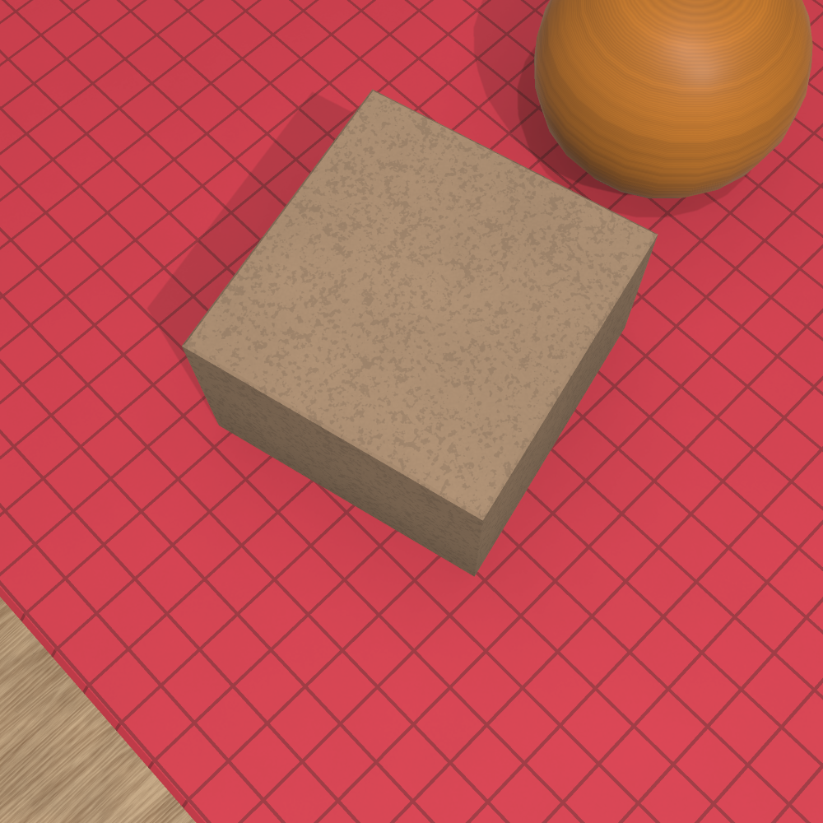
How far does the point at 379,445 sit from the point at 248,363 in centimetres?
4.1

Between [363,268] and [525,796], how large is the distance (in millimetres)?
148

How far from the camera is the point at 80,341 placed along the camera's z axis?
0.375m

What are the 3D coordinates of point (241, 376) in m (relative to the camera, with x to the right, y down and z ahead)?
(-0.043, -0.009, 0.305)

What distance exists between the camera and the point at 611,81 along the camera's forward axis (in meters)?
0.333

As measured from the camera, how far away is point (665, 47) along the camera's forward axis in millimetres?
326

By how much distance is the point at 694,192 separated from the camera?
0.361 meters

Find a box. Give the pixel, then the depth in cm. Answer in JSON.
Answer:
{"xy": [420, 327], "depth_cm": 30.9}

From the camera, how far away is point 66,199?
15.49 inches

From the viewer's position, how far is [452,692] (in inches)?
13.16

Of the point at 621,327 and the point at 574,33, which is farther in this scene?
the point at 621,327

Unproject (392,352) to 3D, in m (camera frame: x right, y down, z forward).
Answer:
(-0.005, -0.015, 0.306)

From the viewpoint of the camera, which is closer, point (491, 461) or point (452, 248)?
point (491, 461)

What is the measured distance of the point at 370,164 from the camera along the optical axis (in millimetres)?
327

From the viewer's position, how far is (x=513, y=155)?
0.397m

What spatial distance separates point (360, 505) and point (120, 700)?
0.086 meters

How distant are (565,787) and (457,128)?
212 mm
